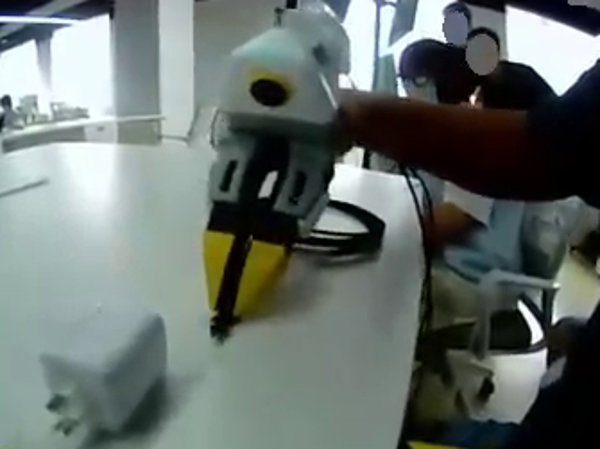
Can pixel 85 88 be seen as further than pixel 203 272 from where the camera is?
Yes

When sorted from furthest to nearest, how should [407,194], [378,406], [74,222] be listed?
[407,194]
[74,222]
[378,406]

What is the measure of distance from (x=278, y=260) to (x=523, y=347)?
102.3cm

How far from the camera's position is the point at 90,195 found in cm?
47.9

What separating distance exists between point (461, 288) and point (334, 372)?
0.820m

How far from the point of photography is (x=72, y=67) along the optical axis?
490.6 centimetres

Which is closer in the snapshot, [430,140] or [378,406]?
[378,406]

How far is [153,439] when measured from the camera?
0.128m

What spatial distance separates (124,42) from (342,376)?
15.873ft

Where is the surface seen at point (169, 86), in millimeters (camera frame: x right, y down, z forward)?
(-1418, -1649, 4080)

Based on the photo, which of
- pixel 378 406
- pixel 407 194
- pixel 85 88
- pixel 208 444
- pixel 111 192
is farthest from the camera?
pixel 85 88

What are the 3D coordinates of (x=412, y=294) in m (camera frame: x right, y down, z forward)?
(0.088, 0.050, 0.283)

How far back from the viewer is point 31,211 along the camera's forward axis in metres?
0.397

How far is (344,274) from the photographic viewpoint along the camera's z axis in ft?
0.994

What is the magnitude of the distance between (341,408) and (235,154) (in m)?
0.178

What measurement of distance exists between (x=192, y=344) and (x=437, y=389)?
116.9 centimetres

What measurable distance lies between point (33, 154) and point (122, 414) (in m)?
1.062

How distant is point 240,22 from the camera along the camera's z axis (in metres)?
4.774

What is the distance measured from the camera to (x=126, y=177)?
0.597m

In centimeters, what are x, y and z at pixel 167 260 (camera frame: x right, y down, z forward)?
(-10.6, 2.8, 29.3)

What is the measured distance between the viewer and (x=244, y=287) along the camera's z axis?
229 mm

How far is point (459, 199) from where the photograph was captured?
0.964 metres

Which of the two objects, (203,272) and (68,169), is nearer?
(203,272)
